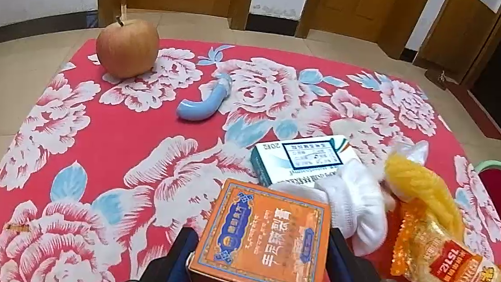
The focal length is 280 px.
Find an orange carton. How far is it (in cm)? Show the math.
Pixel: (258, 259)
Opposite edges: (201, 236), (324, 270)
Apparent size = sqrt((324 - 201)**2 + (270 - 236)**2) = 128 px
Physical size ~ 4.8 cm
Distance = focal length * physical size / apparent size = 280 * 4.8 / 128 = 10.5 cm
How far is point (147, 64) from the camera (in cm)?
26.6
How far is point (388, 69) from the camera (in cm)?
186.7
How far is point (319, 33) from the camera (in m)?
1.969
